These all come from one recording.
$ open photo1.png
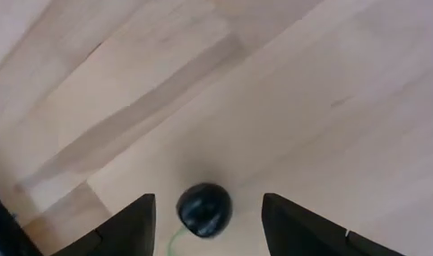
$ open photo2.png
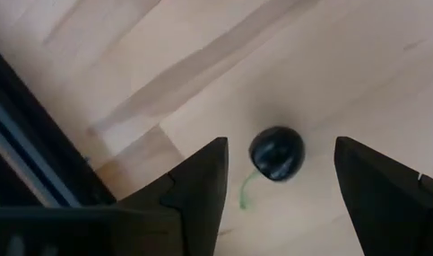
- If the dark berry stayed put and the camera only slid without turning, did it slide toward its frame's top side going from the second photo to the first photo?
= yes
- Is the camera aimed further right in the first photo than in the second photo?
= yes
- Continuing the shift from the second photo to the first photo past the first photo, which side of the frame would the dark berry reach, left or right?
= left
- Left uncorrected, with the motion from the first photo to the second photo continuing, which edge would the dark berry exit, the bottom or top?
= top
